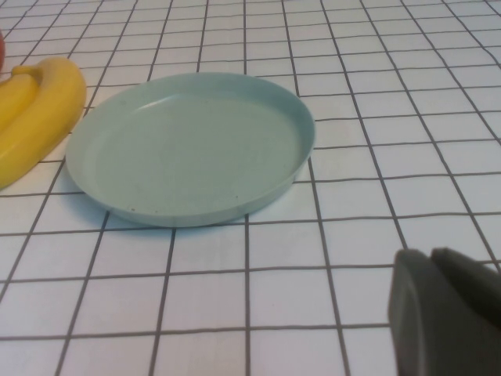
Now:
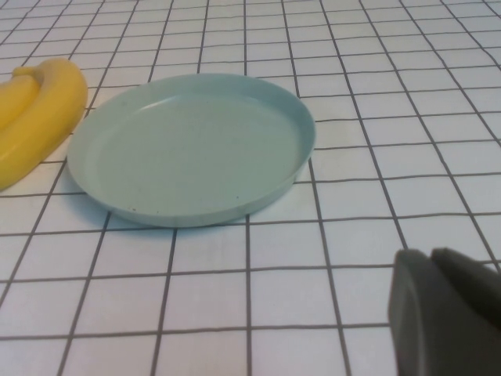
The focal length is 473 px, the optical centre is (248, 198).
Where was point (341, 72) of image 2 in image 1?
[341, 71]
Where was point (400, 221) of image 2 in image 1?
[400, 221]
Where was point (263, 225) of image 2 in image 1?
[262, 225]
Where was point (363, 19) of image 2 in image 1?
[363, 18]
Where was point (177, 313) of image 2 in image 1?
[175, 314]
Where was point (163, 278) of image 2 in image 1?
[162, 278]
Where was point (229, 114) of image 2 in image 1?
[229, 113]
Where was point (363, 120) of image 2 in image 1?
[363, 119]
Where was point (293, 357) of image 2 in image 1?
[292, 358]
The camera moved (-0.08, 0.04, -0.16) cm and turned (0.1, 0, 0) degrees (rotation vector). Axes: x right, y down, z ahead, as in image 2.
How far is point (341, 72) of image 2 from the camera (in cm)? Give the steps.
Match in image 1: (341, 71)
Lens distortion: small
Without the rotation = (341, 71) rotated by (-0.1, 0, 0) degrees = (341, 72)
Disparity in x = 341 - 341 = 0 px, too small to triangulate
Depth ~ 50.7 cm
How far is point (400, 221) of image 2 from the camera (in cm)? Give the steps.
Match in image 1: (400, 221)
Lens distortion: small
Without the rotation = (400, 221) rotated by (-0.1, 0, 0) degrees = (400, 222)
Disparity in y = 222 - 221 = 1 px, too small to triangulate
Depth ~ 32.8 cm
